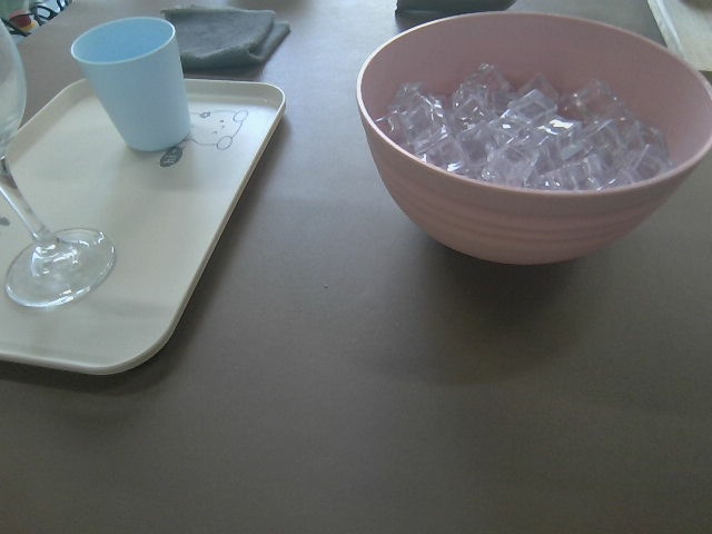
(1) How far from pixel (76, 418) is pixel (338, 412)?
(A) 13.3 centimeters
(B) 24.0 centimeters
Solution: A
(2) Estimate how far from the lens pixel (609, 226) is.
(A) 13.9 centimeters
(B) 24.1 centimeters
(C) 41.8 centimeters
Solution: B
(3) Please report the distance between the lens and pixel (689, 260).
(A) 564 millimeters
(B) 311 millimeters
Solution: B
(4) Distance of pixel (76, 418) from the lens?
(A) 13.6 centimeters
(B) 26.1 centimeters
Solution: B
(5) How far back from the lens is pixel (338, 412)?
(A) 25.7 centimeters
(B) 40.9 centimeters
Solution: A
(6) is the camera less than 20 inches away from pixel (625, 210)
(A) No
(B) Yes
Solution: B
